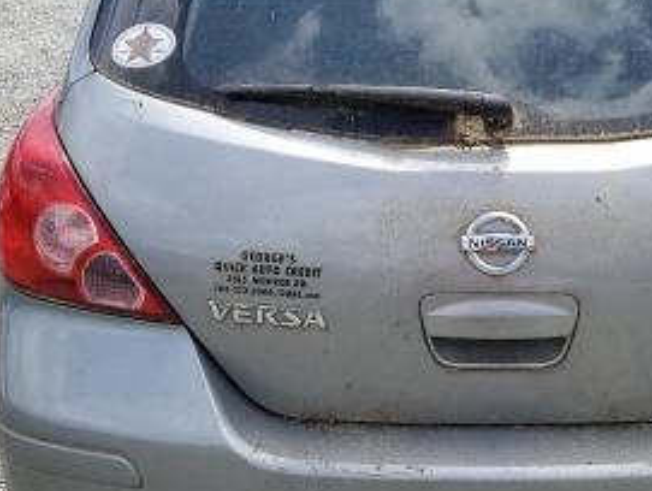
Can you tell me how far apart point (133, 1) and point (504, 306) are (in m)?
0.95

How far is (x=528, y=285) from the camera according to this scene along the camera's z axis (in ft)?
6.45

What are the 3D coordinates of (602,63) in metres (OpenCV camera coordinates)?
(0.50, -0.33, 2.11)

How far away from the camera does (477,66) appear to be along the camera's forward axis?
2.12 metres

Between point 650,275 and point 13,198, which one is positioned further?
point 13,198

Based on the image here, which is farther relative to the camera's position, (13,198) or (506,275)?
(13,198)

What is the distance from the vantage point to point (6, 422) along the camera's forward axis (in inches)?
88.5

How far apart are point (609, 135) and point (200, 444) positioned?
0.87m

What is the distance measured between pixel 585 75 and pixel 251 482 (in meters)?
0.91

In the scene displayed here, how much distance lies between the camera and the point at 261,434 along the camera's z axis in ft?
6.85

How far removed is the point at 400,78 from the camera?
2.12 metres

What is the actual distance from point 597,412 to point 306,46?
834mm

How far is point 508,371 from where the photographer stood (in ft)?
6.63

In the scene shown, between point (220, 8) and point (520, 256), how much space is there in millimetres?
760

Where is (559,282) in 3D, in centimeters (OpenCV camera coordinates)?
(39, 6, 197)

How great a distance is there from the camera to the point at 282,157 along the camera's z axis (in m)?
2.05

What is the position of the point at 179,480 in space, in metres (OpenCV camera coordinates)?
(-0.24, 0.39, 2.09)

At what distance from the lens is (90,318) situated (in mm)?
2178

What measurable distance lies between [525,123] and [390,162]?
0.25 metres

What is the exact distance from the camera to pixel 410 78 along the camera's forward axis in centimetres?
212
